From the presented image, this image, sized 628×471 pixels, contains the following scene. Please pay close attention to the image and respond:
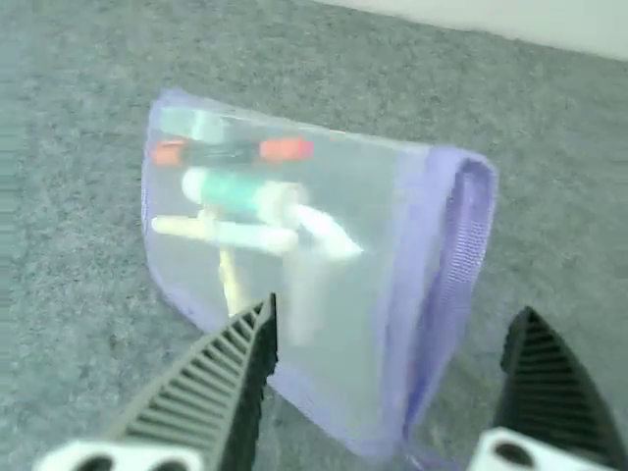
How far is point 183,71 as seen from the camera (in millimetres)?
357

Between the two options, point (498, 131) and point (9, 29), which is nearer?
point (9, 29)

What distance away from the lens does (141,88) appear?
34.1cm

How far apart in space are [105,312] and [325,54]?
285 millimetres

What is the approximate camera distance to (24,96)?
313mm

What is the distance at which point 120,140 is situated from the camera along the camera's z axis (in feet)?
1.057

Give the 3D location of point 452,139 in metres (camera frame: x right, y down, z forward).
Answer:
(0.130, -0.090, 0.412)

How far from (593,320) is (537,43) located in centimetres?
30.7

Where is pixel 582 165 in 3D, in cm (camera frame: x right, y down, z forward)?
(27.1, -7.2, 44.7)

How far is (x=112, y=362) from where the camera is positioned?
272 mm

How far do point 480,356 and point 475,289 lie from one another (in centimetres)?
5.3

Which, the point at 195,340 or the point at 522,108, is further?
the point at 522,108

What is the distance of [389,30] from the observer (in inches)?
17.21

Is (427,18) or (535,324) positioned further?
(427,18)

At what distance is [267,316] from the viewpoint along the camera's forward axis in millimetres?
83

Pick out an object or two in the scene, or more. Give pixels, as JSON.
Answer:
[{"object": "stationery", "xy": [235, 196]}, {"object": "purple-edged pouch", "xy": [324, 285]}]

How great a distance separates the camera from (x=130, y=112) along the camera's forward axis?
33.2 centimetres

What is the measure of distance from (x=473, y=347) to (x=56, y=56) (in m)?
0.385
